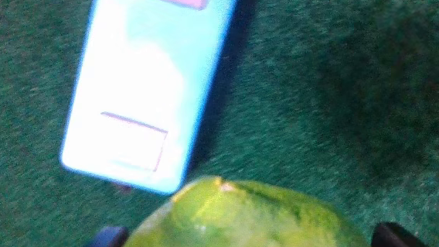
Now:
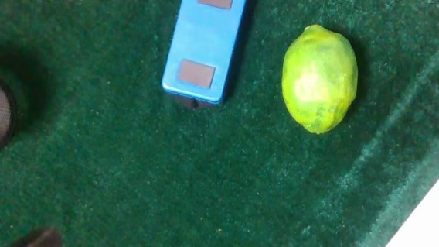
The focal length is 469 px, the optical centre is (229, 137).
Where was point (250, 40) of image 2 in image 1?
[246, 57]
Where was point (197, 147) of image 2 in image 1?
hidden
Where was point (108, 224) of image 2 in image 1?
out of view
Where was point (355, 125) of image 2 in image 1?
[433, 229]
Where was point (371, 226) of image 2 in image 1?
out of view
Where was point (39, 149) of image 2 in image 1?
out of view
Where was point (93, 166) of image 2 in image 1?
out of view
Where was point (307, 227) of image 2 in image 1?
out of view
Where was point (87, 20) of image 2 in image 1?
out of view
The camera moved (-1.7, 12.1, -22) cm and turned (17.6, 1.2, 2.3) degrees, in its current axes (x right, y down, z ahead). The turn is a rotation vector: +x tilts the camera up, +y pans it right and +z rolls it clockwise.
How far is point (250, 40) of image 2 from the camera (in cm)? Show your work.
In image 1: (246, 57)
Lens distortion: small
Corrected for the turn = (246, 57) rotated by (-17.6, -1.2, -2.3) degrees = (236, 202)
Parallax in y = 202 - 40 = 162 px
Pixels from centre = 202 - 137 = 65 px
Depth = (focal length * move down - pixels from centre * move ahead) / parallax = (469 * 12.1 - 65 * (-22)) / 162 = (5674.9 - (-1430)) / 162 = 7104.9 / 162 = 43.9 cm
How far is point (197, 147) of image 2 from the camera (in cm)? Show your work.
In image 1: hidden, so can't triangulate
Depth ≈ 43.9 cm
